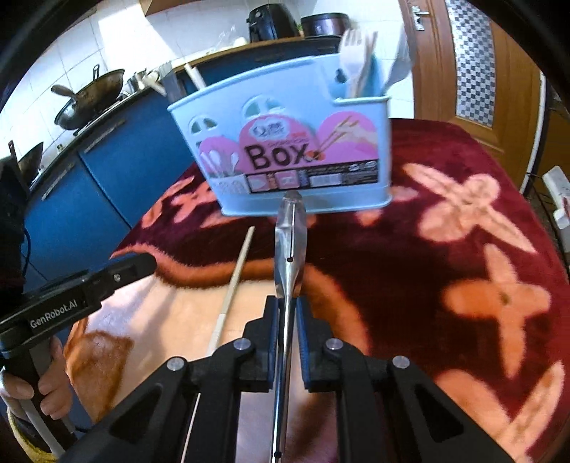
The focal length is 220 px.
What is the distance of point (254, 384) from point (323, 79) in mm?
175

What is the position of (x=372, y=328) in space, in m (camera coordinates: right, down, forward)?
(0.052, 0.049, 0.118)

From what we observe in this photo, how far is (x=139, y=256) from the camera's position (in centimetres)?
14.0

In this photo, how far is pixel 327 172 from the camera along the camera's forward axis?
0.580 ft

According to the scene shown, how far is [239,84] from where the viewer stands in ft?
0.416

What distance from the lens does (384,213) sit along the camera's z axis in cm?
18.7

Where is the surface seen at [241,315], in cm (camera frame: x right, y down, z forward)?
(-3.1, 4.8, 14.5)

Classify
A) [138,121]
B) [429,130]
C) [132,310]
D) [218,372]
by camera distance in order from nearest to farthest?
[218,372], [132,310], [429,130], [138,121]

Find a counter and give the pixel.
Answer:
[106, 118]

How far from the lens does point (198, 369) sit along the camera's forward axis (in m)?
0.067

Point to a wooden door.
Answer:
(473,64)

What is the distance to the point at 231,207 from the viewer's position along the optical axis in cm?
23.9

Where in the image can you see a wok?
(91, 99)

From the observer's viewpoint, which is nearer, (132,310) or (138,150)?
(132,310)

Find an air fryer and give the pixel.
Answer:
(263, 23)

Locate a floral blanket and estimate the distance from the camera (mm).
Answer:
(463, 232), 146 mm

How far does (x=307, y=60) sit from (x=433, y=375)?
0.687 ft

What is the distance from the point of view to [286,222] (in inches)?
5.55

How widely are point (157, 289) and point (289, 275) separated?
14.1cm

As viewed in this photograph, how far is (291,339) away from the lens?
10.9cm

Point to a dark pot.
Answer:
(326, 25)

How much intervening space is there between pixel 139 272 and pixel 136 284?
83 millimetres

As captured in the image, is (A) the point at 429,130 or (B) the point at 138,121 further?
(B) the point at 138,121
